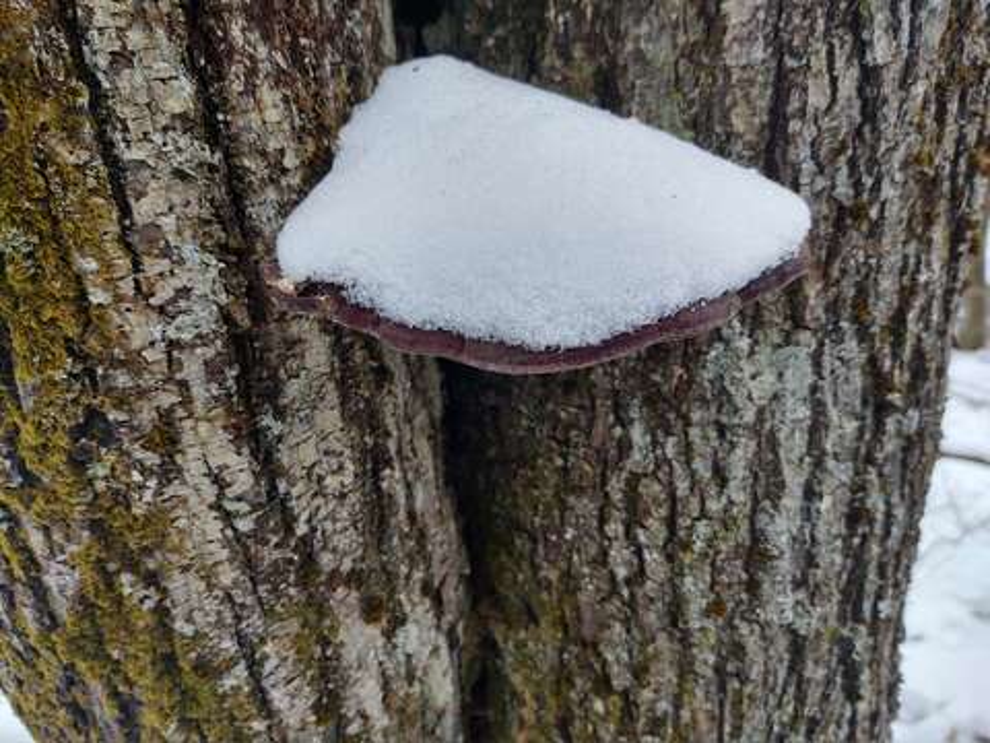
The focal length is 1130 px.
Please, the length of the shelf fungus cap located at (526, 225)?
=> approximately 22.0 cm
